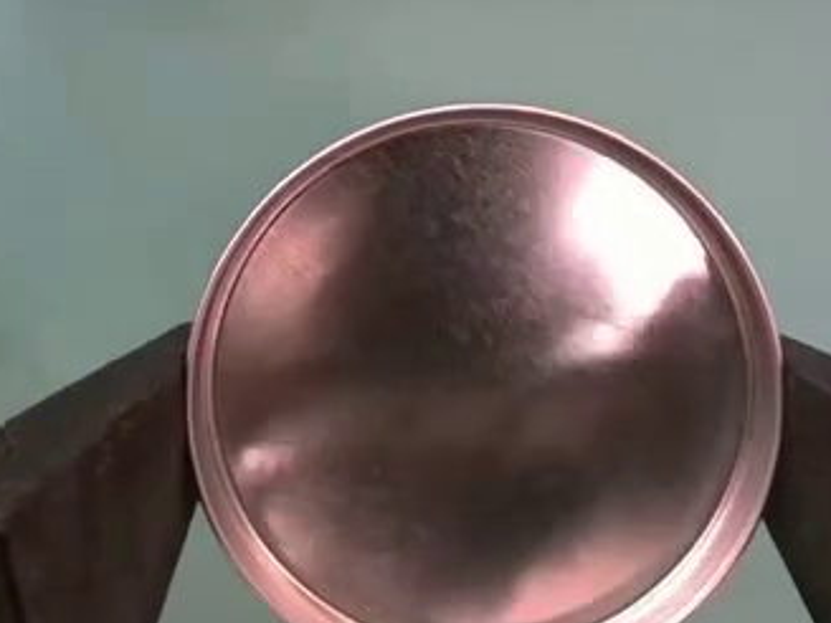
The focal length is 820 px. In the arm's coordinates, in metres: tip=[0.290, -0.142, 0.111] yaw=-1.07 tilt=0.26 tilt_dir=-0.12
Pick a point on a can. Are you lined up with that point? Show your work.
Can: at (482, 381)
Where the gripper would land: (473, 359)
Offset right in the image: about -0.003 m
Offset up in the image: about 0.001 m
Image right, in the arm's axes = (cos(yaw), sin(yaw)) = (cos(-1.07), sin(-1.07)) = (0.480, -0.877)
Image up, in the arm's axes = (-sin(yaw), cos(yaw)) = (0.877, 0.480)
Move = offset right * image right + offset up * image up = -0.003 * (0.480, -0.877) + 0.001 * (0.877, 0.480) = (-0.001, 0.003) m
New position = tip + move = (0.290, -0.142) + (-0.001, 0.003) = (0.289, -0.139) m
Length of the move = sqrt((-0.001)^2 + 0.003^2) = 0.003 m
Lined up (within 0.02 m)? 0.003 < 0.02, so yes
